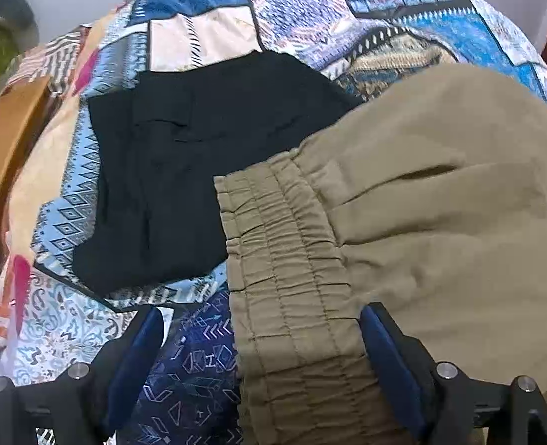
[request] What's the range from the camera to the spot at pixel (237, 423)? A rough figure will do.
[reply] About 0.13 meters
[request] What is the depth value of the spot at pixel (203, 383)? A rough figure will do.
[reply] About 0.14 meters
[request] Estimate the real-world distance between the spot at pixel (185, 68) and the spot at pixel (246, 145). A rough figure will do.
[reply] About 0.18 meters
[request] depth of the spot at pixel (218, 160)
A rough figure will do.
[reply] About 0.25 meters
[request] If I drew a straight line from the spot at pixel (61, 240) to the spot at pixel (203, 383), how long would it be? A rough figure will do.
[reply] About 0.15 meters
